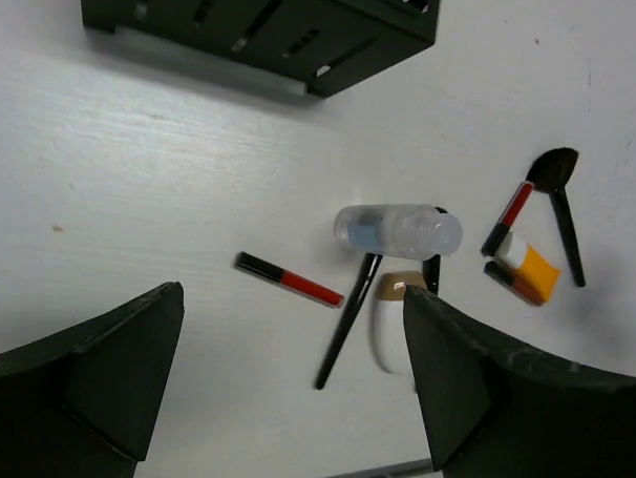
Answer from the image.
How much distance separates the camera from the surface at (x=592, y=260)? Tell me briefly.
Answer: Around 22.3 inches.
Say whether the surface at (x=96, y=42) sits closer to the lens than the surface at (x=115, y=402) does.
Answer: nope
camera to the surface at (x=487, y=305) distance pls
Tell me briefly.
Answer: It's roughly 18.5 inches from the lens.
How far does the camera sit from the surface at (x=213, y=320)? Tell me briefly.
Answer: I'd say 12.7 inches.
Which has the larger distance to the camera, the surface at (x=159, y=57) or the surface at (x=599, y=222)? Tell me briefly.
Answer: I think the surface at (x=599, y=222).
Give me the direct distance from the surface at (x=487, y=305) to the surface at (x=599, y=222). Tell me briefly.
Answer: I get 9.3 inches.
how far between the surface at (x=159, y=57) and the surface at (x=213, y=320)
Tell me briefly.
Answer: approx 7.8 inches
